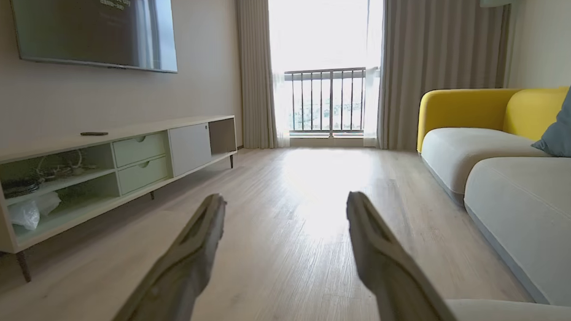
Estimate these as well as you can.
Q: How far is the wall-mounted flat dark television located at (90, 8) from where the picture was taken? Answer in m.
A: Around 1.641 m.
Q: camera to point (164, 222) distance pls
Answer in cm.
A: Around 164.7 cm.
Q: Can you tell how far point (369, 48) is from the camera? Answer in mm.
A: Around 3338 mm.
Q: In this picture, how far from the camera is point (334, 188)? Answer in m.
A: Around 2.106 m.
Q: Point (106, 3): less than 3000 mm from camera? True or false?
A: True.
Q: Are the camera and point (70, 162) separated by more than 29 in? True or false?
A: True.
